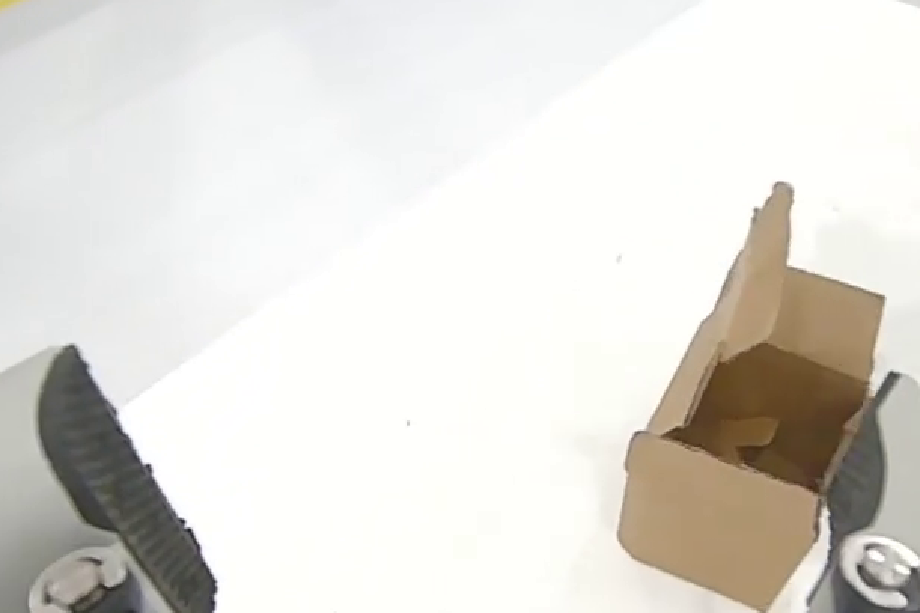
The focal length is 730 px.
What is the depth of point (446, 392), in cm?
41.5
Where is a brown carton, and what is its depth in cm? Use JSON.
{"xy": [747, 509], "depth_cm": 27.6}
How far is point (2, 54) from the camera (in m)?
1.939
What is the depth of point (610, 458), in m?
0.387
